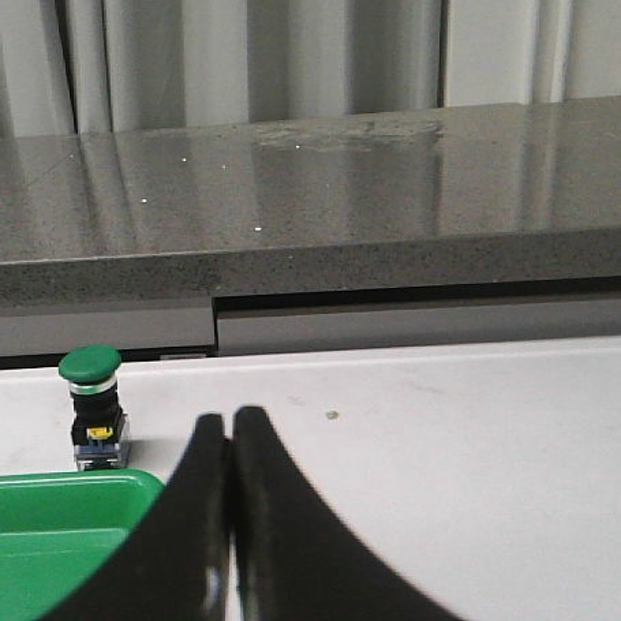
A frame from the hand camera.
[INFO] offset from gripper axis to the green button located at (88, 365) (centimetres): 8.9 left, 12.3 down
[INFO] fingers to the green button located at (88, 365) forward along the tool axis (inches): 10.5
